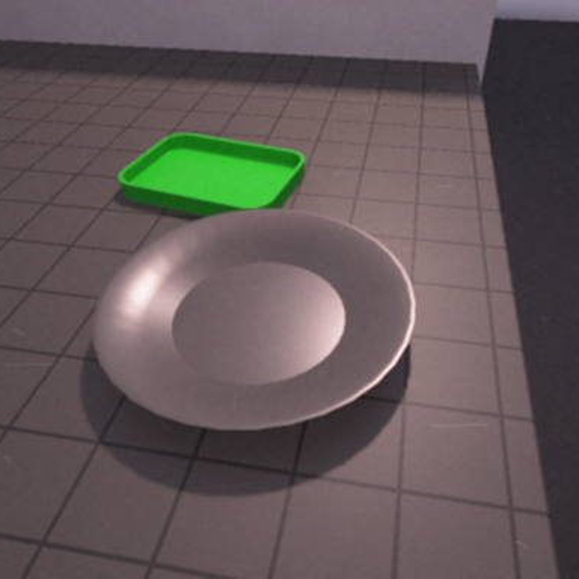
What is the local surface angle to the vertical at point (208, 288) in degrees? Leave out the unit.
90
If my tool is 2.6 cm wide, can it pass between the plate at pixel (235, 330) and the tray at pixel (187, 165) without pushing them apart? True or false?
False.
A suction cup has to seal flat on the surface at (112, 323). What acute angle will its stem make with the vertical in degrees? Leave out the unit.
27
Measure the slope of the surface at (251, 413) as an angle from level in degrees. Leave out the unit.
27
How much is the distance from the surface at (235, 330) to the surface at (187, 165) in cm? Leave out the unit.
21.7
